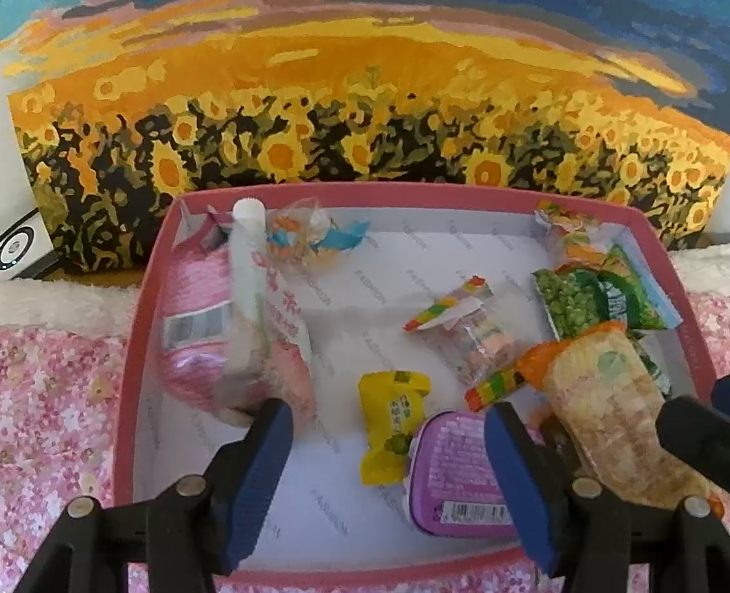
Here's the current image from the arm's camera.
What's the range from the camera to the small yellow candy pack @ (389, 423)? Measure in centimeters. Roughly 14.4 cm from the viewpoint.
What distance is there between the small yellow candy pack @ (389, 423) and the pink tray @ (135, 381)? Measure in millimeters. 104 mm or so.
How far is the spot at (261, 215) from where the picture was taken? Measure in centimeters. Approximately 16.6 cm.
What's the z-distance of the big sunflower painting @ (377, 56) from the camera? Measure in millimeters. Somewhere near 160 mm.
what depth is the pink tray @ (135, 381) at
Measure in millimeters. The pink tray @ (135, 381) sits about 141 mm away.
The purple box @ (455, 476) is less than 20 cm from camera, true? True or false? True.
